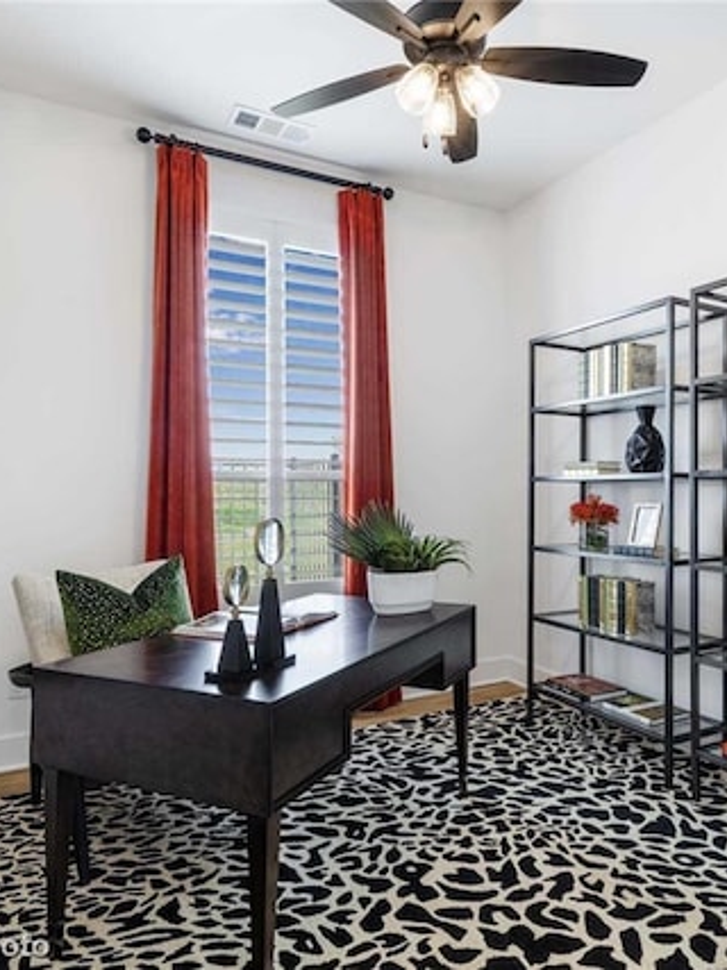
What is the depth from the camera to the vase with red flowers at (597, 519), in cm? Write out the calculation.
Opposite edges: (595, 494), (595, 552)
True size across the view ≈ 27.6 cm
Size in pixels = 552 − 494 = 58 px
Focal length ≈ 720 px
Distance = focal length × true size / size in pixels = 720 × 27.6 / 58 = 342.6 cm
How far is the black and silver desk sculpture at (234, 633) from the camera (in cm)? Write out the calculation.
Opposite edges: (244, 566), (222, 683)
True size across the view ≈ 29.2 cm
Size in pixels = √((244 − 222)² + (683 − 566)²) = 119 px
Distance = focal length × true size / size in pixels = 720 × 29.2 / 119 = 176.7 cm
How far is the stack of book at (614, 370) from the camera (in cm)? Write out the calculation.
Opposite edges: (581, 375), (657, 361)
True size across the view ≈ 35.5 cm
Size in pixels = √((657 − 581)² + (375 − 361)²) = 77 px
Distance = focal length × true size / size in pixels = 720 × 35.5 / 77 = 331.9 cm
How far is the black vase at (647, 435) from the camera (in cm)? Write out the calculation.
Opposite edges: (644, 405), (644, 473)
True size across the view ≈ 30.8 cm
Size in pixels = 473 − 405 = 68 px
Distance = focal length × true size / size in pixels = 720 × 30.8 / 68 = 326.1 cm
